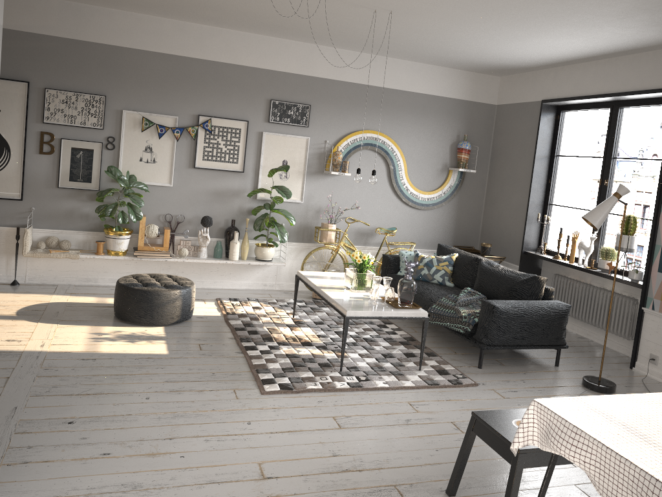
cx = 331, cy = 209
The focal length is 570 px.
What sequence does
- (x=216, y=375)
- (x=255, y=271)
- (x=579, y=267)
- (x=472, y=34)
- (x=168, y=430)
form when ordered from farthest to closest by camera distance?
(x=255, y=271) → (x=579, y=267) → (x=472, y=34) → (x=216, y=375) → (x=168, y=430)

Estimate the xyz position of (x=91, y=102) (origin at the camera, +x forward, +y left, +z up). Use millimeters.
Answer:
(6115, 2561, 1141)

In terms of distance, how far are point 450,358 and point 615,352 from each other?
1.99m

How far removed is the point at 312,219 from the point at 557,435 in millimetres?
5134

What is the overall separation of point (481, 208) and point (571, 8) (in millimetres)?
3804

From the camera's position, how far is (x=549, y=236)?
711cm

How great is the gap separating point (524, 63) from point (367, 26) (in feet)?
6.94

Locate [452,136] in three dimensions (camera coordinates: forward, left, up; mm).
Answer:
(7591, -1609, 970)

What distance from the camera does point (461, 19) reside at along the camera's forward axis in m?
5.06

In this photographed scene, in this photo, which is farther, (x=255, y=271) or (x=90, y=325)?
(x=255, y=271)

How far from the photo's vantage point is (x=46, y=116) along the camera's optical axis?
5.99 m

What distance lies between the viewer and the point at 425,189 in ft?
24.8

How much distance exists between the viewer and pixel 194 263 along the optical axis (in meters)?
6.69

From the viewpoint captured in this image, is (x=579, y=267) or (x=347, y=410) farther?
(x=579, y=267)

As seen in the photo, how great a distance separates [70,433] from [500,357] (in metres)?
3.69

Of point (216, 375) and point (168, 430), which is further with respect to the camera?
point (216, 375)

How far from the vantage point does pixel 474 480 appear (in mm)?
3118

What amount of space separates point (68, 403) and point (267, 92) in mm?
4204

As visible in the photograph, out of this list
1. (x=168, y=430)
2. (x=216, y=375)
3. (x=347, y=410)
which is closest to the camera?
(x=168, y=430)

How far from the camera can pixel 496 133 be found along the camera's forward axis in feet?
25.3

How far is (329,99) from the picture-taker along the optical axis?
699 centimetres

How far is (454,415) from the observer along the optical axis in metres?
3.93

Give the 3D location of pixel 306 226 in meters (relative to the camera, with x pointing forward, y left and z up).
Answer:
(7.08, 0.30, -0.21)
